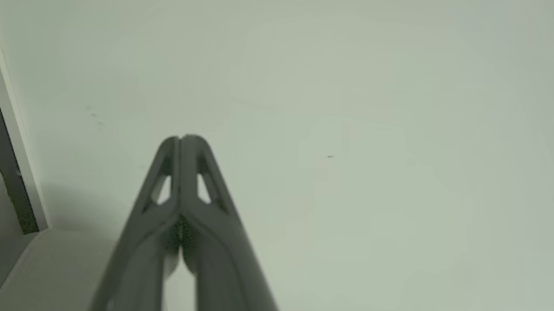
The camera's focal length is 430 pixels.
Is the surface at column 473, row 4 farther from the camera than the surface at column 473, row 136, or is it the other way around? The farther one is the surface at column 473, row 136.
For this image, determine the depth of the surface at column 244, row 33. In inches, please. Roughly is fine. 15 inches.
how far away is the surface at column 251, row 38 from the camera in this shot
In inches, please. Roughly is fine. About 15 inches.
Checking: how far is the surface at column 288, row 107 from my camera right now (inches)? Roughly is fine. I'd estimate 17 inches.
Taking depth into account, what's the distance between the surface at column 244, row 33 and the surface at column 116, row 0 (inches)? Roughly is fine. It comes to 5 inches.
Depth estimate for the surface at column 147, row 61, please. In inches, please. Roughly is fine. Close to 16 inches.
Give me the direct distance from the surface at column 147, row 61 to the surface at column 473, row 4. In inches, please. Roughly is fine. It's about 11 inches.
